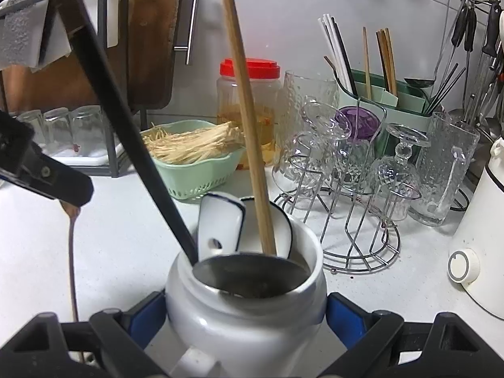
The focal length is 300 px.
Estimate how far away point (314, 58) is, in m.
0.439
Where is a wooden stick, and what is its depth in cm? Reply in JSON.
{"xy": [368, 77], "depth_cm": 39.2}
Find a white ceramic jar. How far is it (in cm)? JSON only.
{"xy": [256, 339], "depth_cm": 10.2}
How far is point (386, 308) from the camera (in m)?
0.264
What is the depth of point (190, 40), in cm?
39.1
